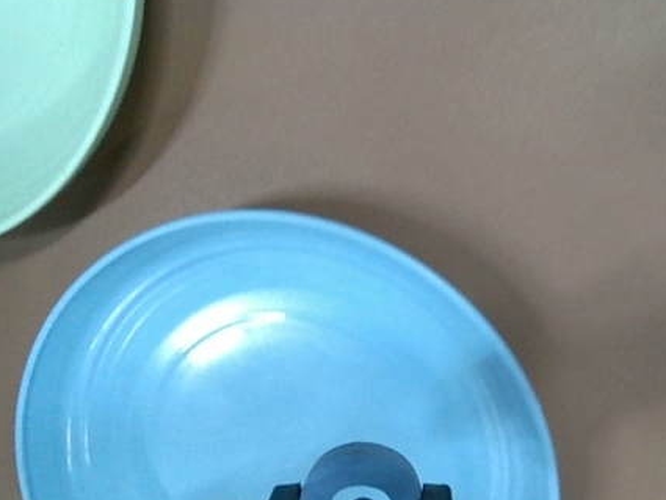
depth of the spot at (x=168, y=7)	23.2 centimetres
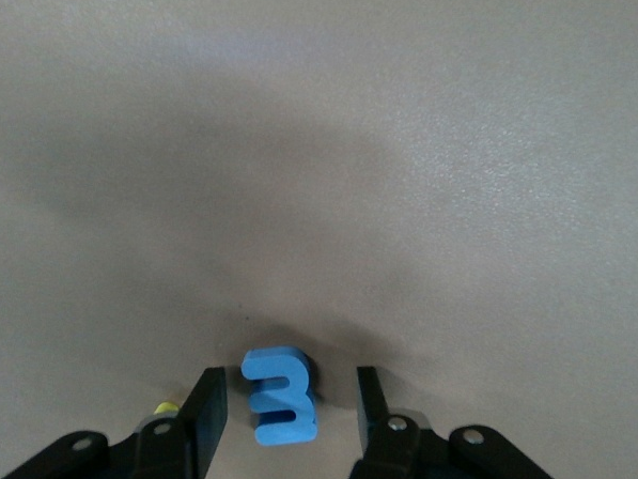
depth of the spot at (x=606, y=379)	15.7 centimetres
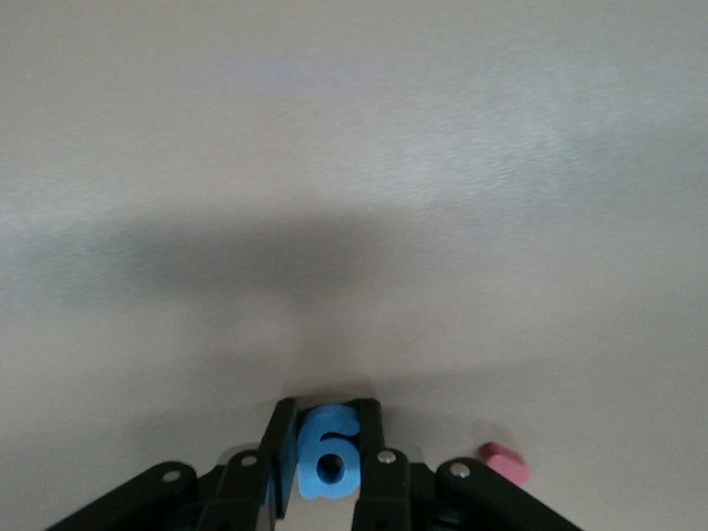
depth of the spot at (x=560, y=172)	14.5 centimetres
